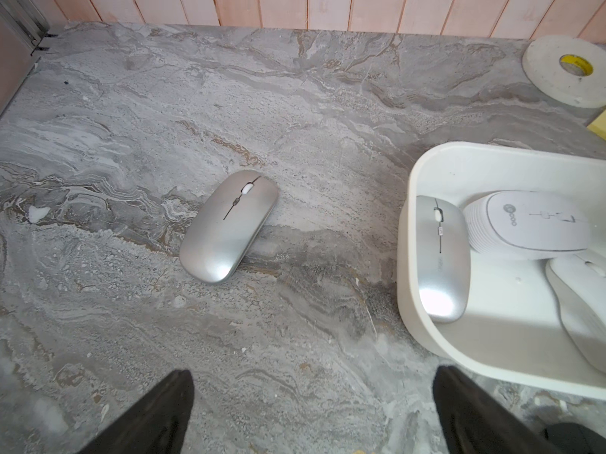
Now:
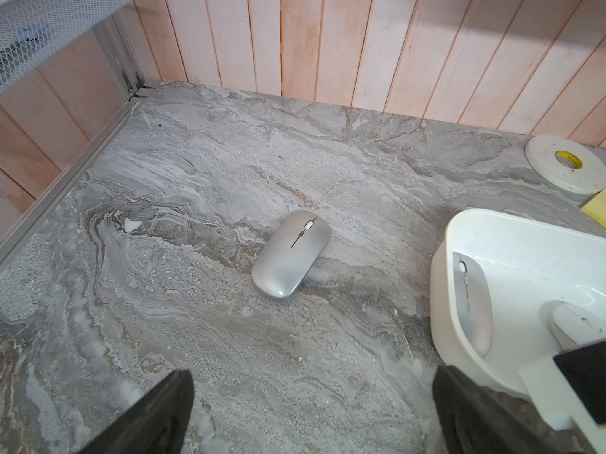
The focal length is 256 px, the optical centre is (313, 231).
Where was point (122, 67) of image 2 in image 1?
[14, 14]
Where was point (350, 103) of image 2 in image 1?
[305, 25]
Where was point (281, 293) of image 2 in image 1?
[214, 275]
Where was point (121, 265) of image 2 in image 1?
[28, 263]
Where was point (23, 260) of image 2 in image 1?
out of view
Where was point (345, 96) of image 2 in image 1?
[298, 16]
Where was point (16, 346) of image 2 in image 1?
out of view
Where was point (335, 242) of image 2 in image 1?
[285, 205]
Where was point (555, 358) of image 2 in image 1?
moved
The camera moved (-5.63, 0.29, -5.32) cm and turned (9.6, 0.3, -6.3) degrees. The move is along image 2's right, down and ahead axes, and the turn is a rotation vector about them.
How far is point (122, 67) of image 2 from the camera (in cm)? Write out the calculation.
In image 1: (14, 14)
Lens distortion: small, but non-square pixels can throw off triangulation
Estimated depth ~ 46.8 cm
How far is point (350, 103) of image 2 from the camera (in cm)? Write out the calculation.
In image 1: (305, 25)
Lens distortion: small, but non-square pixels can throw off triangulation
Estimated depth ~ 49.3 cm
